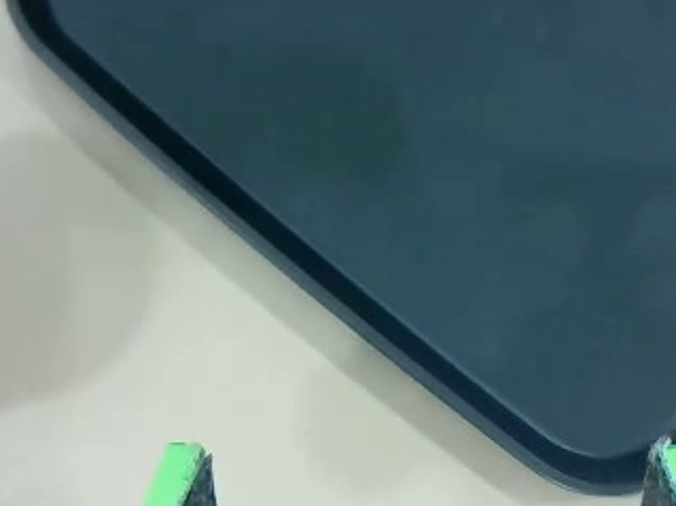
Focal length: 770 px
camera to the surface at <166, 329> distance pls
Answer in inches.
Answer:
~10.3 in.
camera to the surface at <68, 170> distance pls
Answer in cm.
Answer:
~26.4 cm.
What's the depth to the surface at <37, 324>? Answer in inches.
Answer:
~10.1 in.
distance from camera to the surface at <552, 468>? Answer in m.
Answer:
~0.256 m.
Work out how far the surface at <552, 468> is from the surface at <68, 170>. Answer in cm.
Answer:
~20.2 cm.
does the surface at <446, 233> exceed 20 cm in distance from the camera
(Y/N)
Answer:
Y.
